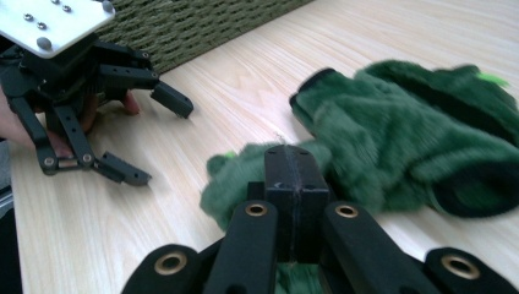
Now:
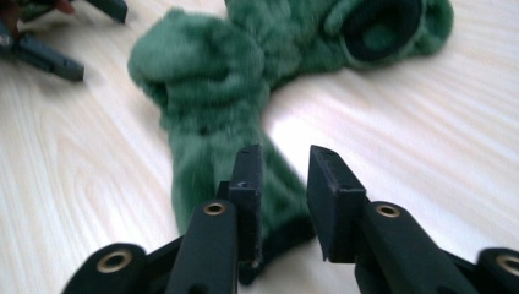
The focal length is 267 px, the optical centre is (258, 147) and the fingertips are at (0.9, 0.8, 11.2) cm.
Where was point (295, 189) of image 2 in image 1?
out of view
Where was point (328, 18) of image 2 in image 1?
[418, 168]
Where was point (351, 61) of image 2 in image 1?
[438, 208]
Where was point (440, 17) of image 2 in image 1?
out of view
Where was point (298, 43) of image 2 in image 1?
[385, 190]
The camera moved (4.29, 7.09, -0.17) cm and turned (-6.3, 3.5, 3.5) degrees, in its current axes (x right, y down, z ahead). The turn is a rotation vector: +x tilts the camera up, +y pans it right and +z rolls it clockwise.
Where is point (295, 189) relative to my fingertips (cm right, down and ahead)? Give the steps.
Match in image 1: out of view, so can't triangulate
Estimated depth ≈ 13.1 cm
Right of the camera = (x − centre x) × depth / focal length = (295 − 258) × 13.1 / 267 = 1.8 cm
Down from the camera = (y − centre y) × depth / focal length = (189 − 147) × 13.1 / 267 = 2.1 cm
Offset = (right, down, depth) − fingertips = (1.8, 2.1, 13.1) − (0.9, 0.8, 11.2) = (0.9, 1.3, 1.9) cm
Between the fingers? maybe
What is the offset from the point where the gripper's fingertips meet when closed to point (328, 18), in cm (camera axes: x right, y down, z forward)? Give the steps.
Match in image 1: (418, 168)
Lens distortion: small
With the camera's turn undone = (418, 168) rotated by (6.3, -3.5, -3.5) degrees = (397, 129)
Parallax in y = 129 − 18 = 111 px
Pixels from centre = 129 − 147 = -18 px
Depth = (focal length × move down − pixels from centre × move ahead) / parallax = (267 × 7.09 − (-18) × (-0.17)) / 111 = (1893.03 − 3.06) / 111 = 1889.97 / 111 = 17.0 cm
Right of the camera = (x − centre x) × depth / focal length = (328 − 258) × 17.0 / 267 = 4.5 cm
Down from the camera = (y − centre y) × depth / focal length = (18 − 147) × 17.0 / 267 = -8.2 cm
Offset = (right, down, depth) − fingertips = (4.5, -8.2, 17.0) − (0.9, 0.8, 11.2) = (3.6, -9.0, 5.8) cm
Between the fingers? no
